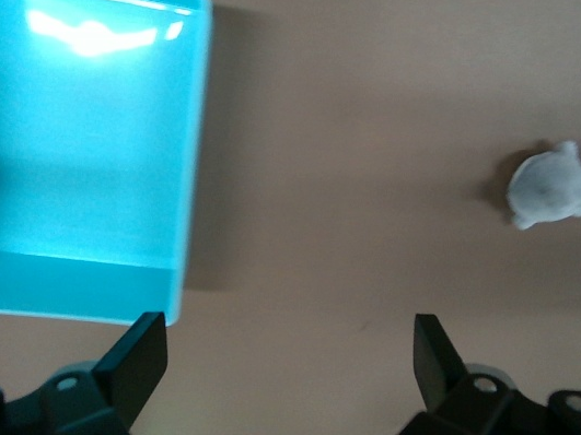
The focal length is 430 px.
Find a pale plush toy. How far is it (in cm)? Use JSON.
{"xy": [552, 188], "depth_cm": 47.7}
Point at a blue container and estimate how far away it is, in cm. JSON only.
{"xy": [85, 58], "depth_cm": 43.8}
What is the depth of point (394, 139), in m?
0.50
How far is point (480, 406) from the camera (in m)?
0.10
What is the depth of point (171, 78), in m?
0.45
